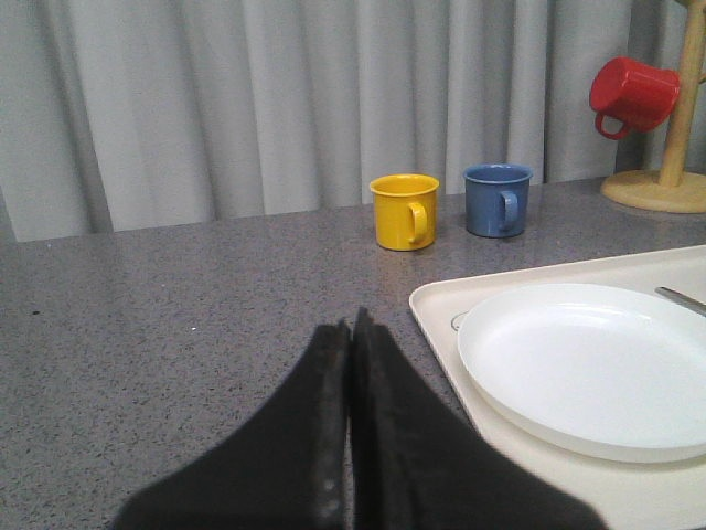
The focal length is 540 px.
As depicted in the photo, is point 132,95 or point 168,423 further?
point 132,95

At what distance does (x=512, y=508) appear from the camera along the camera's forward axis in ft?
0.193

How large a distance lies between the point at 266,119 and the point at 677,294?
503mm

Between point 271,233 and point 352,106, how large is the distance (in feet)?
0.684

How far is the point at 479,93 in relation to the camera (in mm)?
741

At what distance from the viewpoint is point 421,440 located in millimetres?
74

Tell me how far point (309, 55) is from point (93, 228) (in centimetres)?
37.3

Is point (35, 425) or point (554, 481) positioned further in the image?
point (35, 425)

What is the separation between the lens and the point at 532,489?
0.063 m

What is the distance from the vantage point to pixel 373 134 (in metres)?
0.743

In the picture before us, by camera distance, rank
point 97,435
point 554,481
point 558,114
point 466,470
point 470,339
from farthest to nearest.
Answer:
point 558,114, point 470,339, point 97,435, point 554,481, point 466,470

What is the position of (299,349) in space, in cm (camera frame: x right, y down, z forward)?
(-4.4, 8.7, 43.4)

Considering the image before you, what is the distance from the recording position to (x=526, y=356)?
15.88 inches

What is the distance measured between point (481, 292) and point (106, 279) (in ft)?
1.291

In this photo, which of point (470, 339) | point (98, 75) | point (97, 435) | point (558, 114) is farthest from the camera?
point (558, 114)

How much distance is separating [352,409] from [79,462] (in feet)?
0.985

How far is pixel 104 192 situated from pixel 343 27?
0.384 meters

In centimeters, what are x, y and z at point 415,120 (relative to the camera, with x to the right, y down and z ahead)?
(8.7, -16.9, 76.6)

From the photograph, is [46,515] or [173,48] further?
[173,48]

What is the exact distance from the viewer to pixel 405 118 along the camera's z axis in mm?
753

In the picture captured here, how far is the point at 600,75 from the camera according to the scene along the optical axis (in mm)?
691

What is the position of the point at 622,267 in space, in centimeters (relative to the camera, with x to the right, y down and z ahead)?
(26.0, 2.6, 52.7)

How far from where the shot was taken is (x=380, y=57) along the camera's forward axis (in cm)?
71.0
